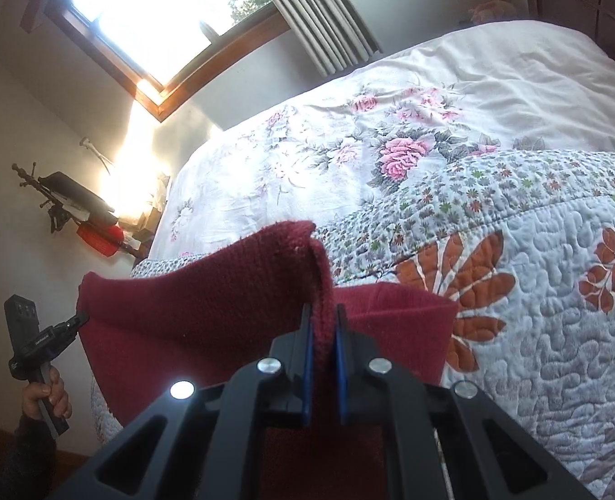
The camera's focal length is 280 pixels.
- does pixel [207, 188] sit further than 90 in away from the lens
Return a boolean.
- false
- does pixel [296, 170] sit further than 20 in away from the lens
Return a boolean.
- true
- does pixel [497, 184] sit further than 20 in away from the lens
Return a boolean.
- false
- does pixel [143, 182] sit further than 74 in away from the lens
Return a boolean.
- true
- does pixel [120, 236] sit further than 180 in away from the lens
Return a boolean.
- false
